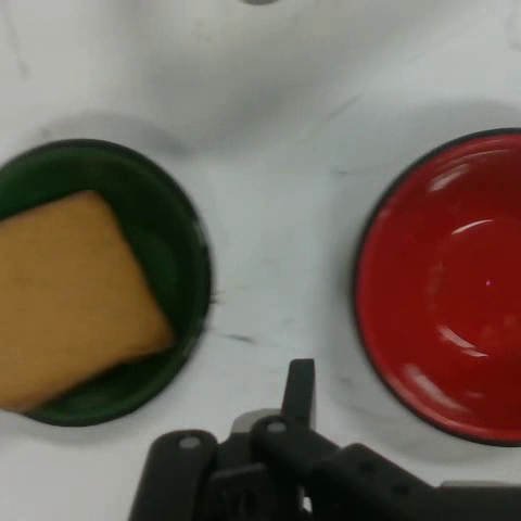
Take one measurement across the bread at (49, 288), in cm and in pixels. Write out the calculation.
Physical size ≈ 9.9 cm
Edge pixels: (16, 216), (90, 378)
Size in pixels = √((90 − 16)² + (378 − 216)²) = 178 px
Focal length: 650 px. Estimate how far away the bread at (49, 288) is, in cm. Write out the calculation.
Distance = focal length × physical size / size in pixels = 650 × 9.9 / 178 = 36.2 cm
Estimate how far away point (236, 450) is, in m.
0.13
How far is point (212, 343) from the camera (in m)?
0.41
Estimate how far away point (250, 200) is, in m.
0.41
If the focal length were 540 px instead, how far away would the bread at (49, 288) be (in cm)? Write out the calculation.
Distance = focal length × physical size / size in pixels = 540 × 9.9 / 178 = 30.0 cm
